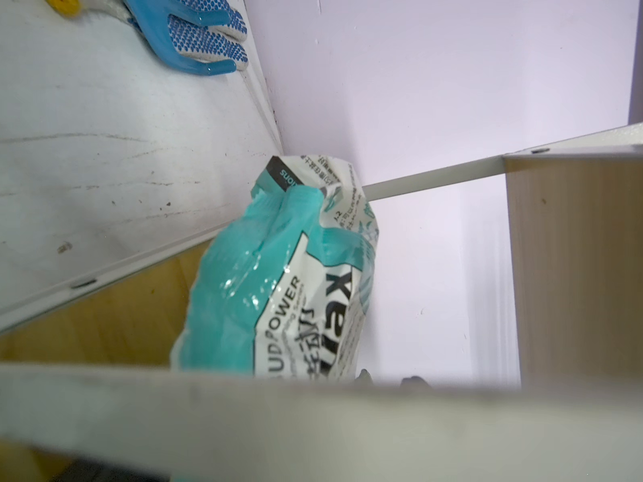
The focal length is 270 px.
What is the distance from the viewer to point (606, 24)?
0.878 feet

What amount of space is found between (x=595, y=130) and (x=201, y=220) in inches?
15.20

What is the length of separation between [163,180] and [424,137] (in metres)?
0.282

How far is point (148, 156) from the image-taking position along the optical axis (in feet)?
0.493

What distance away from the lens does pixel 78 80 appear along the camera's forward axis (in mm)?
117

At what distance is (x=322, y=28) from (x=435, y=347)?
425 mm

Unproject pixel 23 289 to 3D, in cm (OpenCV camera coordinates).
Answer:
(-11.0, 1.7, 9.0)

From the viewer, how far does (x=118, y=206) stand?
0.129 meters

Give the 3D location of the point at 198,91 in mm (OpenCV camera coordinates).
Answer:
(-97, -110, 203)

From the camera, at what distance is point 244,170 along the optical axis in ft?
0.837

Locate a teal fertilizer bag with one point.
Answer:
(272, 291)

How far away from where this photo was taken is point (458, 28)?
285 mm

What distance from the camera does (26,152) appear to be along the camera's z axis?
0.095 m

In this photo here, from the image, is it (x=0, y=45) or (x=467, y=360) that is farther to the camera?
(x=467, y=360)

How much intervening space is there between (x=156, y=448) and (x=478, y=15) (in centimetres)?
38.5

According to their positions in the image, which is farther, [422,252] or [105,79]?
[422,252]

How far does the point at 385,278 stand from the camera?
39.5cm

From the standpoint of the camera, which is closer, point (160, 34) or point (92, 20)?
point (92, 20)
